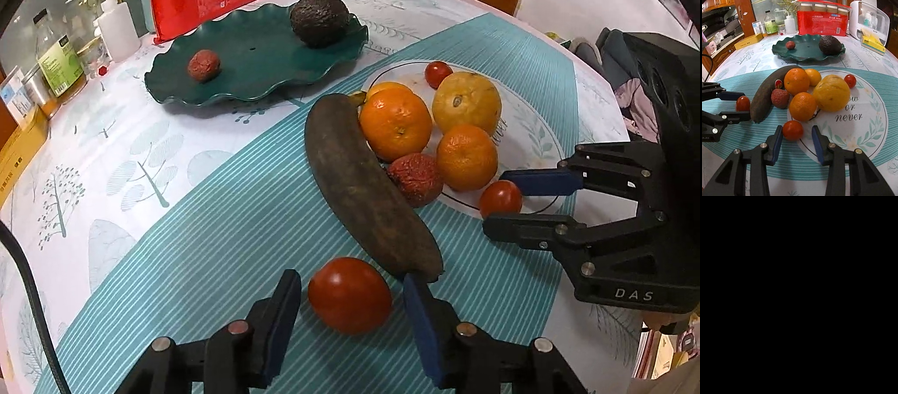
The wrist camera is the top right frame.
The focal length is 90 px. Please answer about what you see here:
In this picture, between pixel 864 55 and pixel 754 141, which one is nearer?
pixel 754 141

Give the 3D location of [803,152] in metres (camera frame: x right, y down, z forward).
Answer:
(0.005, 0.073, 0.108)

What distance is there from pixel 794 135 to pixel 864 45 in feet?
1.655

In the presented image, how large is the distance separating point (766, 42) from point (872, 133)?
0.564m

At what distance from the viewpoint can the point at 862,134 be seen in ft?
0.367

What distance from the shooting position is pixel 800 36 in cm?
33.5

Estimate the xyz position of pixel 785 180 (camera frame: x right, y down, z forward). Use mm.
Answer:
(-18, 108, 84)

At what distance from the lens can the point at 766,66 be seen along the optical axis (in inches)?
9.46

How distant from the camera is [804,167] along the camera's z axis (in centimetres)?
9.5

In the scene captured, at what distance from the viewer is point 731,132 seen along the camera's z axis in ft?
0.422

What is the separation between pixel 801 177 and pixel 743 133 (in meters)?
0.117

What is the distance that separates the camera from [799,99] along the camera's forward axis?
4.63 inches

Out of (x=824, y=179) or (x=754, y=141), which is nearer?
(x=824, y=179)

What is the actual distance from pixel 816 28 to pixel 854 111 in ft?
1.494

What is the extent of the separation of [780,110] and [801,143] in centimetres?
6.4

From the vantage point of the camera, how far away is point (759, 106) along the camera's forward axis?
0.133 metres

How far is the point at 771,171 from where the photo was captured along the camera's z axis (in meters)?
0.092

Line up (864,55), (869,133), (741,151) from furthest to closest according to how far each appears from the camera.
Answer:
(864,55) → (869,133) → (741,151)

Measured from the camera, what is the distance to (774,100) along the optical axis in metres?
0.135

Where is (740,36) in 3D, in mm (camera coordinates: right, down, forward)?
(-1150, -1240, 1212)

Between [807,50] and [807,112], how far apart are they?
232 millimetres

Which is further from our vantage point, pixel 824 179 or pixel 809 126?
pixel 809 126

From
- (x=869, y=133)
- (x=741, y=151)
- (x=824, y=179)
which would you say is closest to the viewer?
(x=741, y=151)
